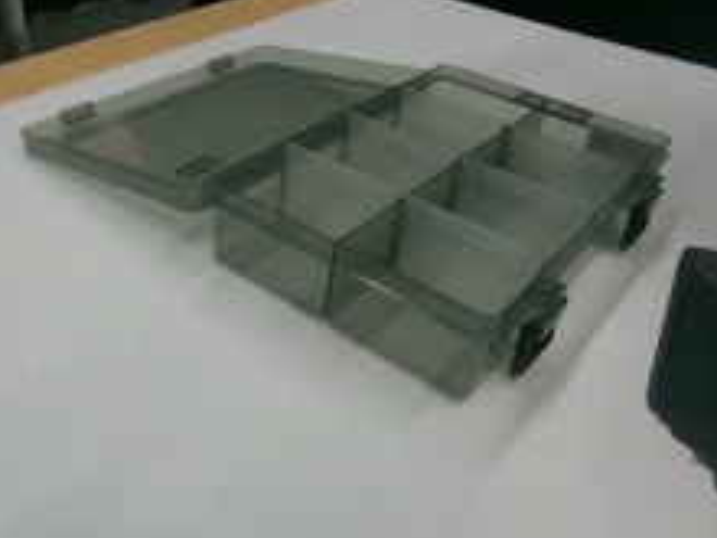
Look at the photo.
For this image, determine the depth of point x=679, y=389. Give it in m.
Somewhere near 0.089 m.
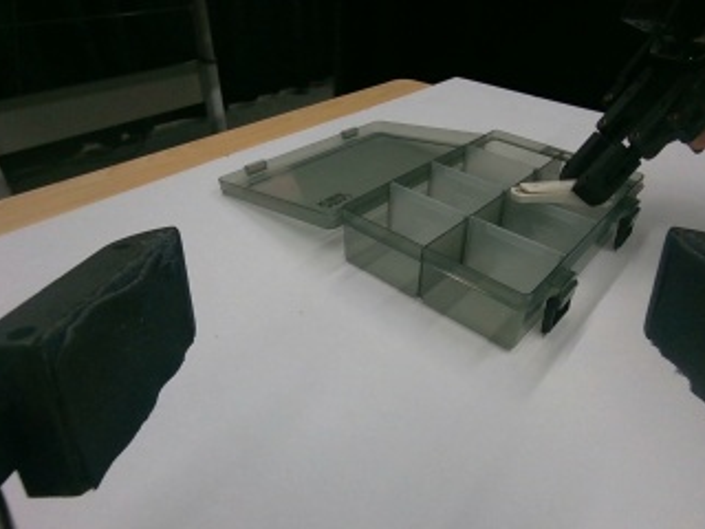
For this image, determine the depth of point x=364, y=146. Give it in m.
Somewhere near 0.479 m.
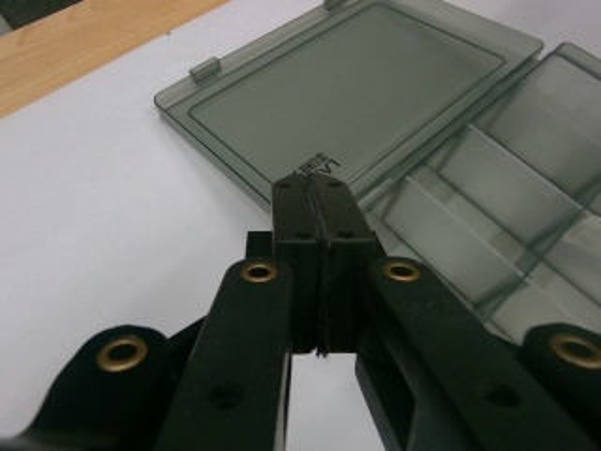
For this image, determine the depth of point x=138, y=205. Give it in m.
Somewhere near 0.216 m.
